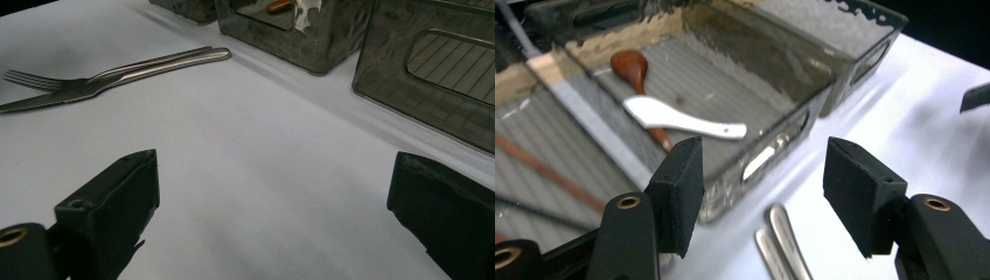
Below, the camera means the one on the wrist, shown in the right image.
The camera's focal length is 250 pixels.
Operator: What is the Euclidean distance between the surface at (710,28) and the brown wooden spoon at (635,76)?
Robot: 10.4 cm.
Operator: I want to know how far the surface at (887,239) is from the camera.
Robot: 7.3 cm.
Operator: depth check: the surface at (697,65) vs the surface at (565,225), which is farther
Robot: The surface at (697,65).
Operator: Tell me how far into the scene the brown wooden spoon at (635,76) sits, measured from the camera.
Robot: 29.1 cm.
Operator: Compute the depth difference, the surface at (710,28) minus the surface at (626,156).
Robot: 6.7 cm.
